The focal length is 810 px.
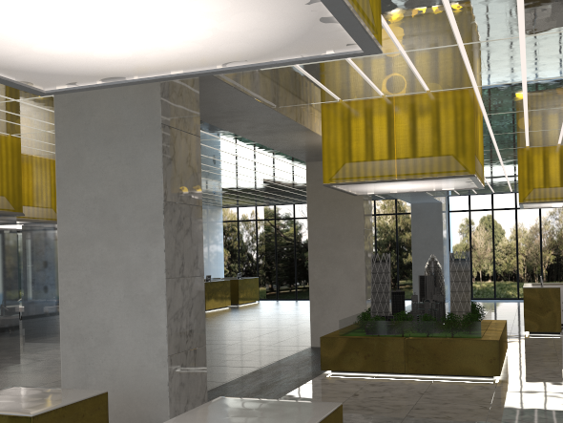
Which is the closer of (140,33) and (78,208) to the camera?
(140,33)

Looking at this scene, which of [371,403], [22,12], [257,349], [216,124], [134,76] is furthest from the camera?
[257,349]

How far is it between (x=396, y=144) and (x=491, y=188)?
28.2 metres

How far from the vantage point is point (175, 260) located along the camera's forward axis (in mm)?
10700

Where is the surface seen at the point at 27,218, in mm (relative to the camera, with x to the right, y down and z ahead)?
(-7527, 172, 23413)

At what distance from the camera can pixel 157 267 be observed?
1041 cm

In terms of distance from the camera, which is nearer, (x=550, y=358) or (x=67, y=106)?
(x=67, y=106)

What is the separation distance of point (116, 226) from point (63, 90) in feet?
12.2

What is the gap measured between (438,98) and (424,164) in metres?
1.35

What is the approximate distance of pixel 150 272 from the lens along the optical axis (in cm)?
1044

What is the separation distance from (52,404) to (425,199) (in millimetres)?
35497

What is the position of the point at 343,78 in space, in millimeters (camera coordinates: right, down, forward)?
(1102, -2450, 15677)

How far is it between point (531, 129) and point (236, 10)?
19.5 metres

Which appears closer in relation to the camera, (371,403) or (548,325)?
(371,403)

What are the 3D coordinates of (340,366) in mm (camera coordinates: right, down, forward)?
(1239, 3383, 18035)

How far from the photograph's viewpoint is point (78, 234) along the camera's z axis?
10.8 m

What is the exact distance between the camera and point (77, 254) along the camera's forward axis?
10.8 meters

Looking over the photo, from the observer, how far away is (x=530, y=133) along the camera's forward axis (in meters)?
24.1

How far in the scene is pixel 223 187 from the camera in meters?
37.5

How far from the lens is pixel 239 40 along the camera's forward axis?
233 inches

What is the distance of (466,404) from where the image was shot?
47.7ft

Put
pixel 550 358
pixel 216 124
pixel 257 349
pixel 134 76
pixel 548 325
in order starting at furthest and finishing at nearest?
pixel 548 325 → pixel 257 349 → pixel 550 358 → pixel 216 124 → pixel 134 76

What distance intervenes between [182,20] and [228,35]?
0.51 m
